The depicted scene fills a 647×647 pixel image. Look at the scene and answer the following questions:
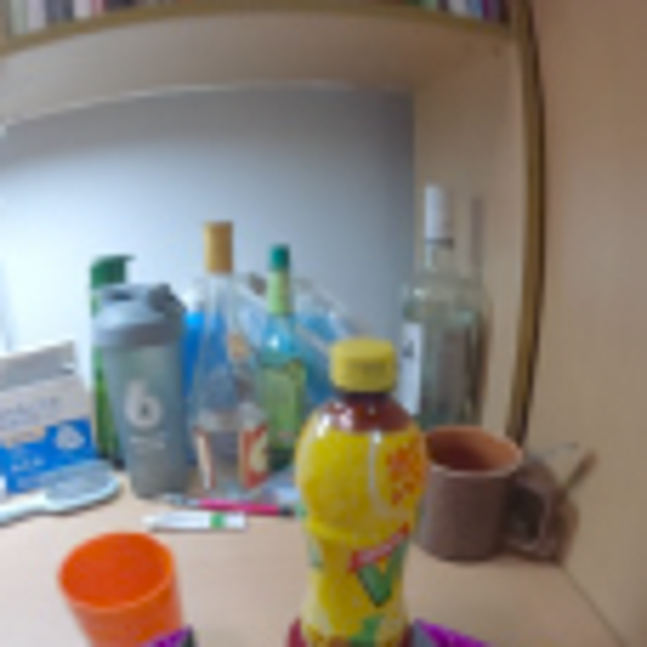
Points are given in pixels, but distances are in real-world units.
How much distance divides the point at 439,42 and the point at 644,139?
217 mm

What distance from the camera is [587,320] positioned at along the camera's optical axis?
13.74 inches

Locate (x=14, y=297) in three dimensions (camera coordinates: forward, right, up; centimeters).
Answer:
(65.7, -46.8, 6.5)

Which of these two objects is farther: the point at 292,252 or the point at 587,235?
the point at 292,252

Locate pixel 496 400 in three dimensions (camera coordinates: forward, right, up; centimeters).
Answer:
(45.0, 16.6, -6.7)

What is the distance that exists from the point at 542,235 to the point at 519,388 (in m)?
0.140

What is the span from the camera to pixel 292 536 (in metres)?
0.424

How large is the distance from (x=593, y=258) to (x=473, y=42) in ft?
0.740

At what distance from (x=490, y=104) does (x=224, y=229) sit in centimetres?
27.4

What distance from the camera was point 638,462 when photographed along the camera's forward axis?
0.945 feet

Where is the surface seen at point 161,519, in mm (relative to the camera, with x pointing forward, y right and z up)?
(440, -160, -186)

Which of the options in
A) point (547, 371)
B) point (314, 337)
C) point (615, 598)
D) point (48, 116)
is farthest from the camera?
point (48, 116)

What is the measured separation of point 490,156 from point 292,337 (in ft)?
0.905

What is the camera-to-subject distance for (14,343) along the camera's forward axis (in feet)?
2.206

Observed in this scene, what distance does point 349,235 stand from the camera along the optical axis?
0.741 m

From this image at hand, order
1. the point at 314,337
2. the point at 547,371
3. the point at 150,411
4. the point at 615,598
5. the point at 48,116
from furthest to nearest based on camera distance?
the point at 48,116 → the point at 314,337 → the point at 150,411 → the point at 547,371 → the point at 615,598

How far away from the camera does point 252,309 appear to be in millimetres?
517

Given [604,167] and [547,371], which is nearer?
[604,167]

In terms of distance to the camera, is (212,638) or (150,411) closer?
(212,638)

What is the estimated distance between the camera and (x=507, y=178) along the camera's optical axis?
1.330 ft

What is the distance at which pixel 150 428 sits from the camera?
46.2 centimetres

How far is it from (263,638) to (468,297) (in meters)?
0.353

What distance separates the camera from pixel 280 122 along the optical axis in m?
0.687
